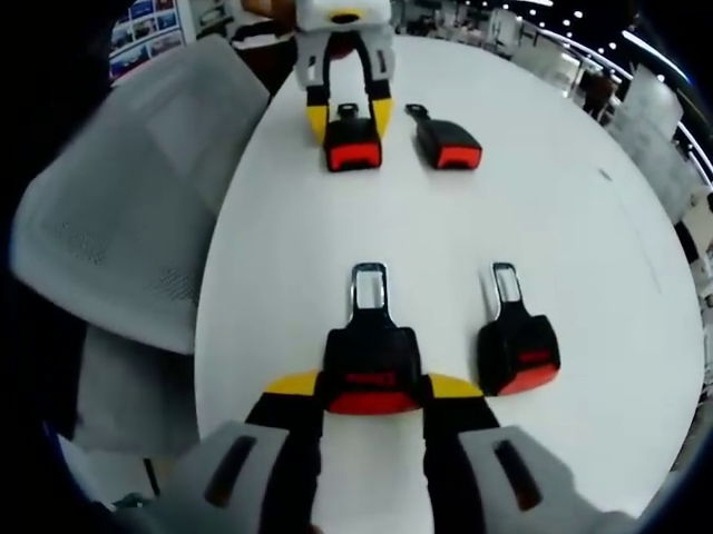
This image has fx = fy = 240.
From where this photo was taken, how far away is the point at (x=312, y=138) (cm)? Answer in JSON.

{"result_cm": 23.1}

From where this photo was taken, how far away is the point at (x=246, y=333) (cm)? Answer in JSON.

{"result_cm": 13.8}

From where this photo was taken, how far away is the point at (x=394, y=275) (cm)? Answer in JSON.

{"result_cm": 15.5}

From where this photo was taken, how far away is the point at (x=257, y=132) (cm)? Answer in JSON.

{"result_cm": 24.9}

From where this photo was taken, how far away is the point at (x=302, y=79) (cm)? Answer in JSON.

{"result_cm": 16.2}

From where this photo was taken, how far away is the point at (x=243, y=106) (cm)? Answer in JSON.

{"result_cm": 26.4}

